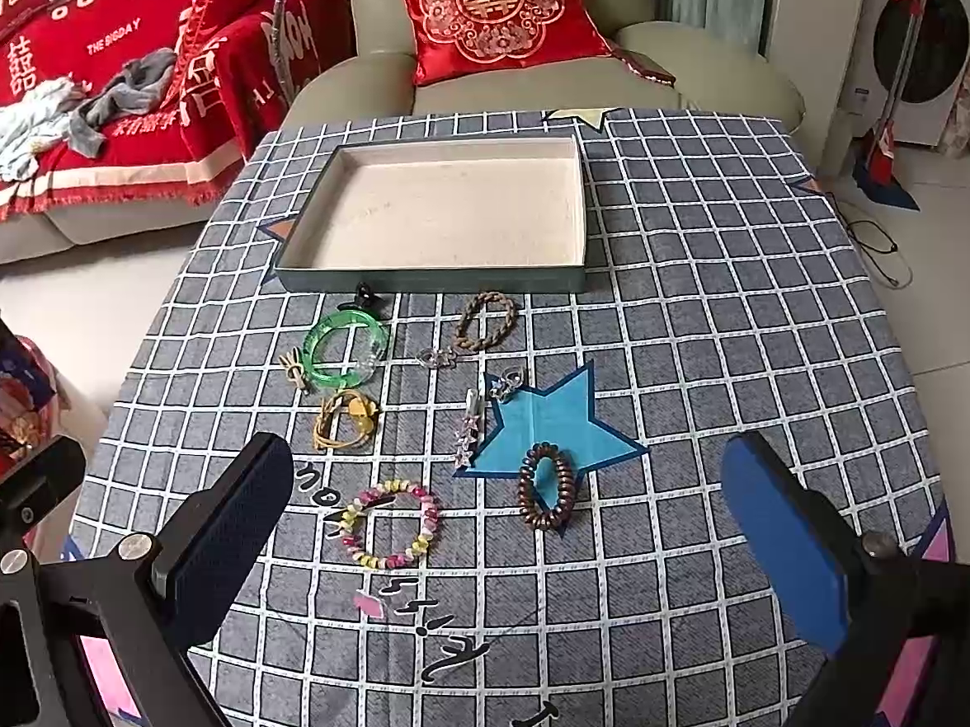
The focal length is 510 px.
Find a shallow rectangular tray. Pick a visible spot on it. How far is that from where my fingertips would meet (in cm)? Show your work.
Where the fingertips would meet: pixel (508, 433), depth ≈ 12.9 cm
Shallow rectangular tray: pixel (428, 279), depth ≈ 44.7 cm
Ahead = object depth - fingertip depth = 44.7 - 12.9 = 31.8 cm
Right of the fingertips ≈ -6.8 cm
Down from the fingertips ≈ -4.9 cm
Straight-line distance = sqrt(ahead^2 + right^2 + down^2) = sqrt(31.8^2 + (-6.8)^2 + (-4.9)^2) = 32.9 cm
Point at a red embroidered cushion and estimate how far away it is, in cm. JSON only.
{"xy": [494, 3], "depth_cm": 95.9}
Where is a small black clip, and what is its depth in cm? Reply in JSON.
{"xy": [366, 297], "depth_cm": 44.9}
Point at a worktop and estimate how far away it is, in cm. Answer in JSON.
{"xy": [725, 308], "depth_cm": 42.1}
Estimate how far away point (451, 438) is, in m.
0.366
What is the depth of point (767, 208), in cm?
50.3
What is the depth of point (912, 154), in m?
1.499
